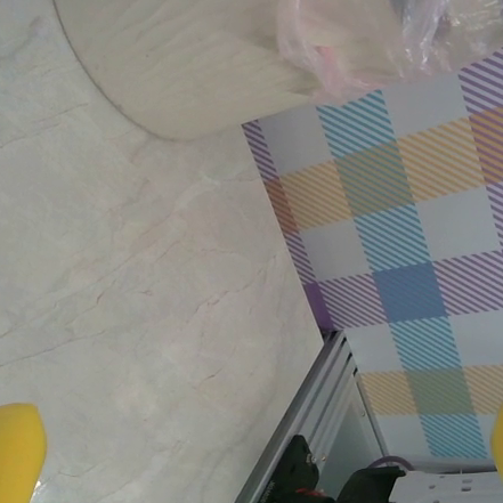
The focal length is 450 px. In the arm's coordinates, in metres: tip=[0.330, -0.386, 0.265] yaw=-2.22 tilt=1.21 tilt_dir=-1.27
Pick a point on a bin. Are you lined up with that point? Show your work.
Bin: at (191, 50)
Where the gripper would land if lowered straight down: left of the image
Offset right in the image ≈ 0.091 m
Offset up in the image ≈ 0.270 m
Image right, in the arm's axes = (cos(yaw), sin(yaw)) = (cos(-2.22), sin(-2.22)) = (-0.605, -0.797)
Image up, in the arm's axes = (-sin(yaw), cos(yaw)) = (0.797, -0.605)
Move = offset right · image right + offset up · image up = 0.091 · (-0.605, -0.797) + 0.270 · (0.797, -0.605) = (0.160, -0.236) m
New position = tip + move = (0.330, -0.386) + (0.160, -0.236) = (0.490, -0.622) m
Length of the move = √(0.160² + (-0.236)²) = 0.285 m
Lined up (within 0.02 m)? 0.285 ≥ 0.02, so no
